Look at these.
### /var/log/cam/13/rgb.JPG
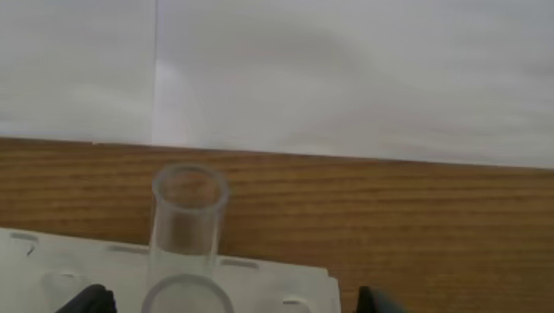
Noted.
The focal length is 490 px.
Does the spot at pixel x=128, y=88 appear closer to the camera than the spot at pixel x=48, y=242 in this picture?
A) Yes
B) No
B
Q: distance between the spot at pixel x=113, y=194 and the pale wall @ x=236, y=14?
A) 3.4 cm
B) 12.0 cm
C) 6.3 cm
B
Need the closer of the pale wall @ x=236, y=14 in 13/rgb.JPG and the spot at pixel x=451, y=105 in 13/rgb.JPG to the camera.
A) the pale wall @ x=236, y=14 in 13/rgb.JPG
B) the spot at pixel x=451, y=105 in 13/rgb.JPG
A
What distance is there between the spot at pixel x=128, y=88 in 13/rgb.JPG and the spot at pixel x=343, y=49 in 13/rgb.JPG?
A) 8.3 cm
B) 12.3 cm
B
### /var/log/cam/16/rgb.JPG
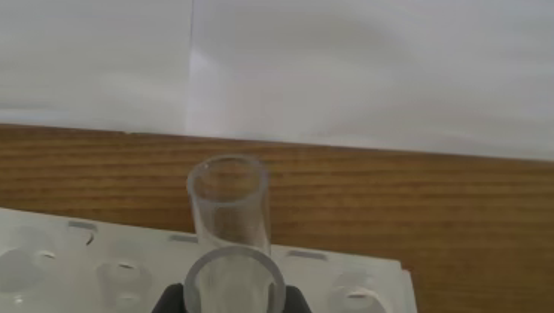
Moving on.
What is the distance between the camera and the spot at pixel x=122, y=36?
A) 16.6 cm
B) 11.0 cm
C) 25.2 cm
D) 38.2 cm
C
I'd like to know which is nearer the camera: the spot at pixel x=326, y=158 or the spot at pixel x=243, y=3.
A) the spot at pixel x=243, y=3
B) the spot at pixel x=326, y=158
A
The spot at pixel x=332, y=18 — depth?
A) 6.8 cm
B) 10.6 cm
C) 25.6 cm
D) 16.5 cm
C
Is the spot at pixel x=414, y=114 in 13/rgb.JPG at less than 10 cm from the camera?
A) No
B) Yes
A
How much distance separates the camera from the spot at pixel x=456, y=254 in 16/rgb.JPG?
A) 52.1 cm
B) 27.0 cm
B
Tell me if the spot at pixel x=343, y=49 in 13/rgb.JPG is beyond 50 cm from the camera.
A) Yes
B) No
B
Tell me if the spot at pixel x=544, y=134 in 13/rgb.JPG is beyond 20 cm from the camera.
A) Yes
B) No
A
